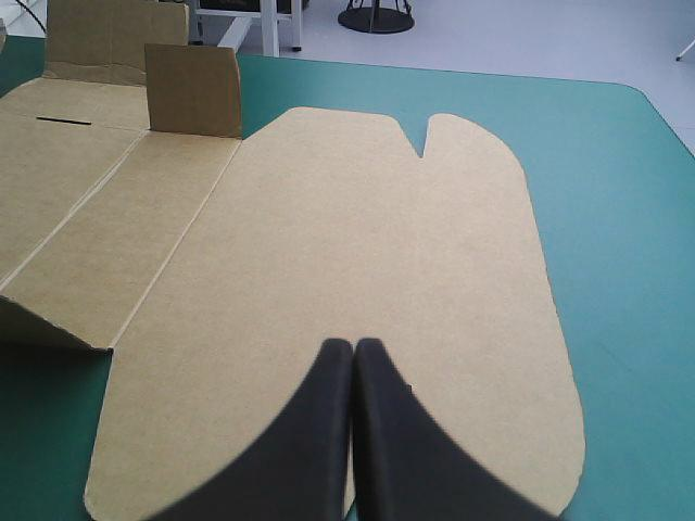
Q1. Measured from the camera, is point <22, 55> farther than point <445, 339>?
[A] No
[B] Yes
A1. [B]

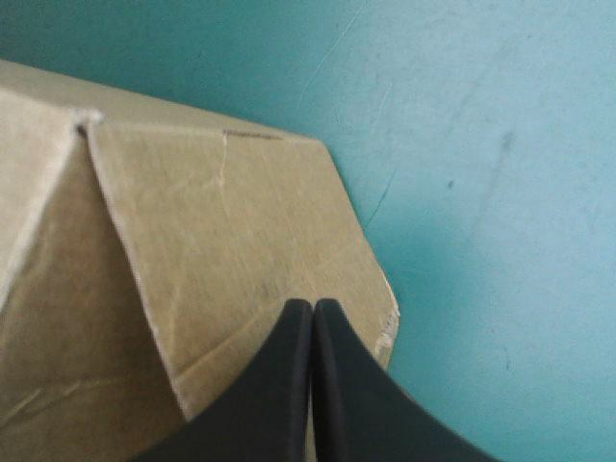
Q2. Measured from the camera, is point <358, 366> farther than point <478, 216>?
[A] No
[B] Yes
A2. [A]

